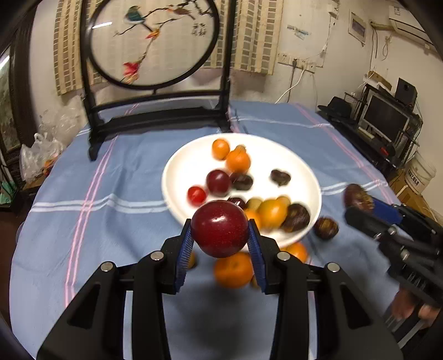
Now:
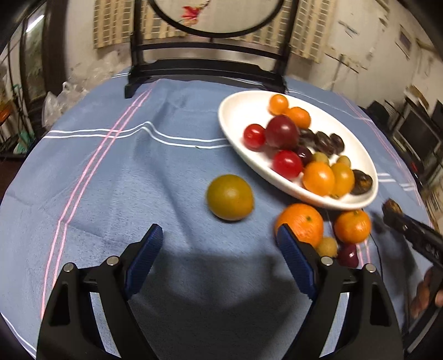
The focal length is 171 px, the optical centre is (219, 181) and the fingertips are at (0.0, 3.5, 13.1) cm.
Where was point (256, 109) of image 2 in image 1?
[200, 159]
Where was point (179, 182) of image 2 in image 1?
[142, 246]
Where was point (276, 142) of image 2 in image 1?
[215, 196]
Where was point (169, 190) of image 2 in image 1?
[136, 255]
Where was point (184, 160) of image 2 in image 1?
[144, 225]
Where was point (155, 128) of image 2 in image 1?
[119, 198]
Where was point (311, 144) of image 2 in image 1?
[249, 187]
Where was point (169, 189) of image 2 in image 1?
[136, 253]
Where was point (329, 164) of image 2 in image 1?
[259, 210]
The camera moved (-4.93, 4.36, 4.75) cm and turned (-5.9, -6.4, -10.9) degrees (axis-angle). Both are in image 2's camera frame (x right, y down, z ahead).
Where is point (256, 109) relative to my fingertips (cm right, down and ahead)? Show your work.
Match in image 1: (200, 159)
Lens distortion: too large to triangulate
Depth: about 26.1 cm
Right of the camera: about 6.1 cm
Down from the camera: about -12.0 cm
Offset = (right, down, depth) - fingertips = (6.1, -12.0, 26.1) - (0.0, 3.5, 13.1) = (6.1, -15.5, 13.0) cm
Would closing now pinch that exact spot? no
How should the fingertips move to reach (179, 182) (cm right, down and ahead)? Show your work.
Match in image 1: (142, 246)
Lens distortion: too large to triangulate
Depth: about 16.3 cm
Right of the camera = (x - centre x) * depth / focal length = (179 - 219) * 16.3 / 171 = -3.8 cm
Down from the camera = (y - centre y) * depth / focal length = (182 - 181) * 16.3 / 171 = 0.1 cm
Offset = (right, down, depth) - fingertips = (-3.8, 0.1, 16.3) - (0.0, 3.5, 13.1) = (-3.8, -3.4, 3.2) cm
Would closing now pinch that exact spot? no
